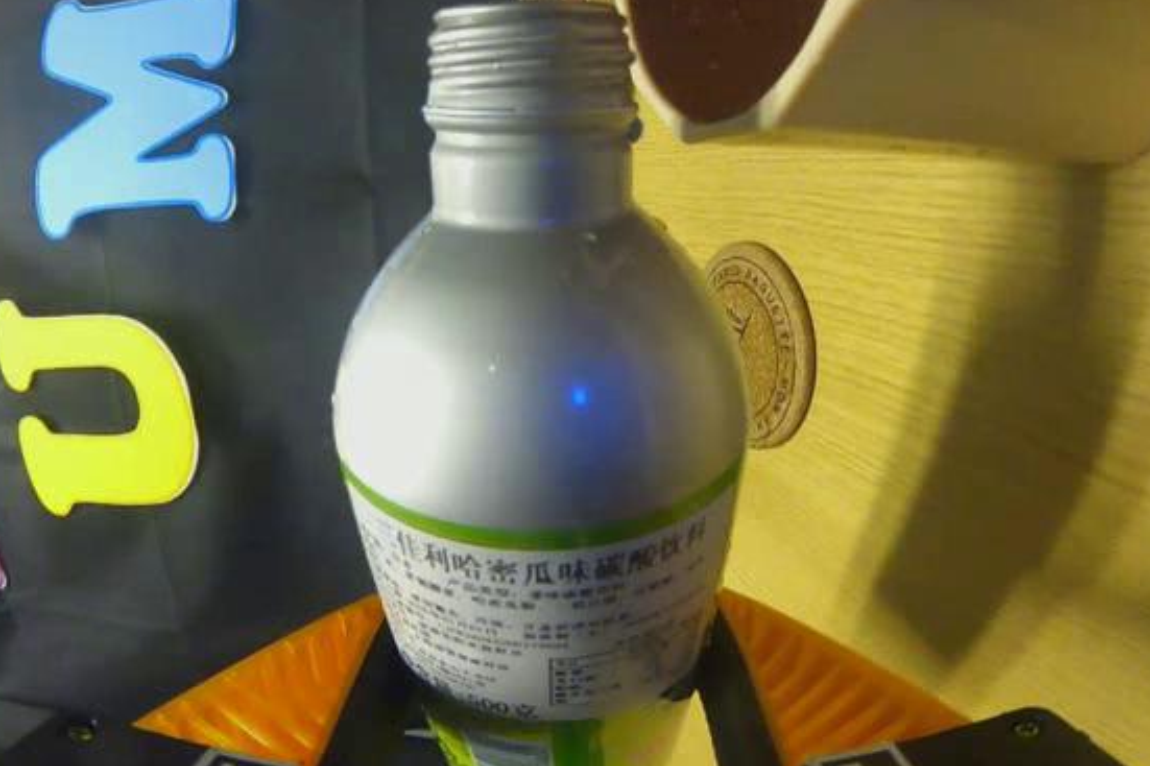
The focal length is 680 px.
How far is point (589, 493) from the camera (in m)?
0.08
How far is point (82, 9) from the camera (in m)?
0.61
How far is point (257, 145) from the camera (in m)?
0.69
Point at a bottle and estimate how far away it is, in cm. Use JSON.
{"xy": [539, 387], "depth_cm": 7.8}
